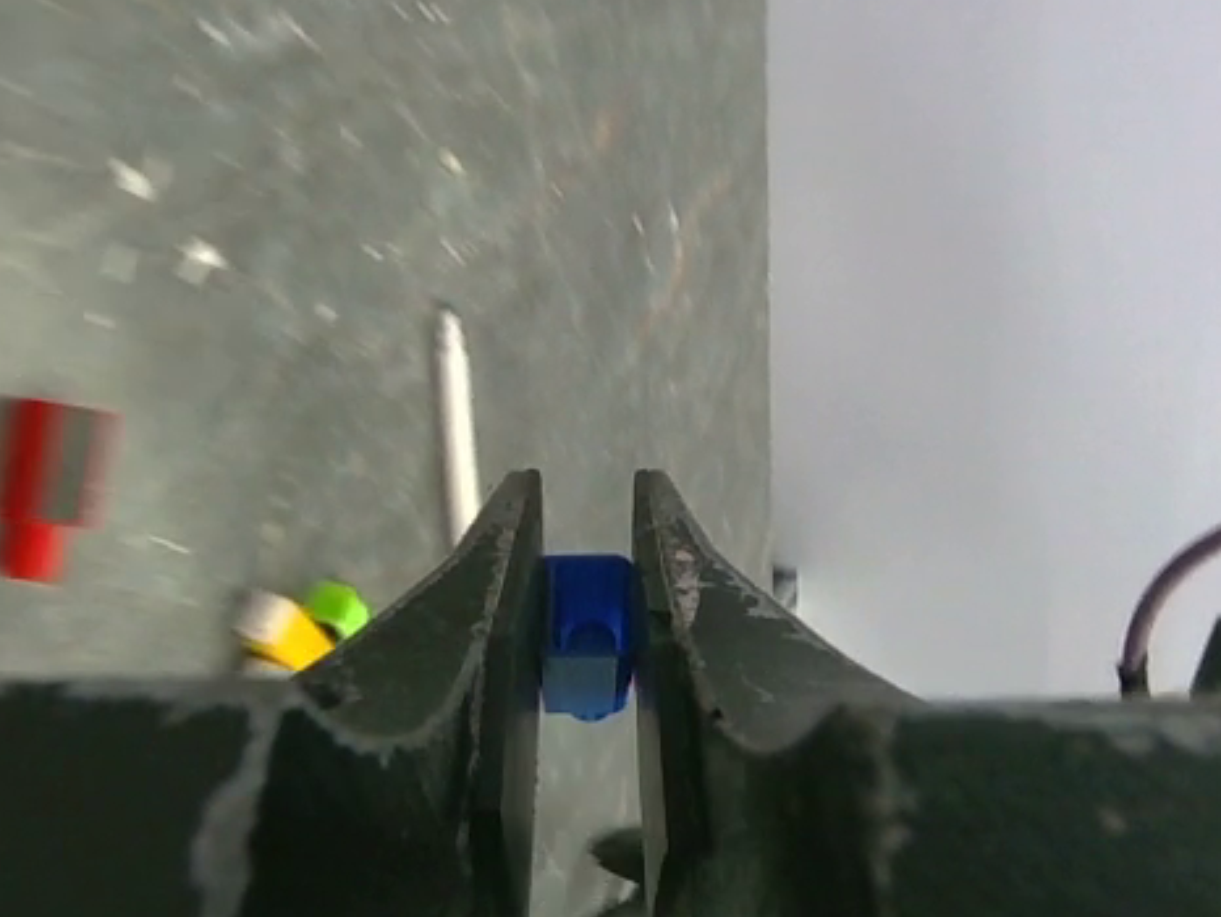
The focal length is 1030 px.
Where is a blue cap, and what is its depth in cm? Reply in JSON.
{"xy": [590, 585], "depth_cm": 13.7}
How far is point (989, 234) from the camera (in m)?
0.676
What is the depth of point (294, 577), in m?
0.268
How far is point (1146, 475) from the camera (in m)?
0.680
